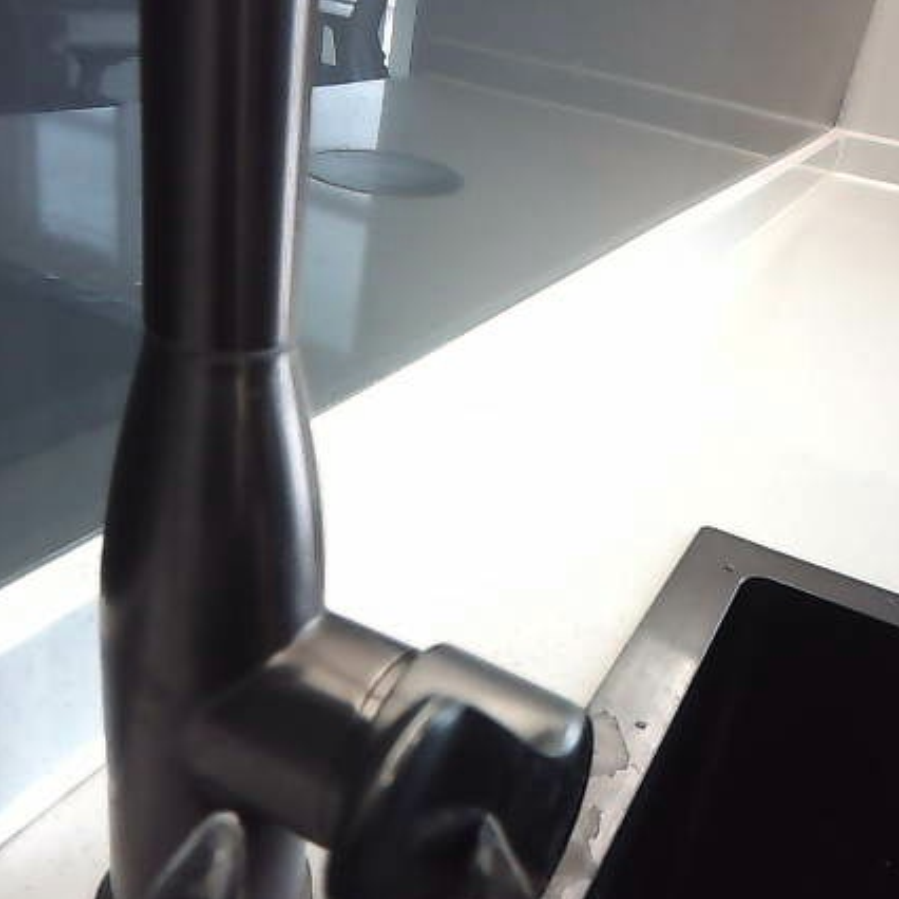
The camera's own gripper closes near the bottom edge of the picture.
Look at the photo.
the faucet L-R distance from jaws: Left 25mm
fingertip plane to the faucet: 62mm
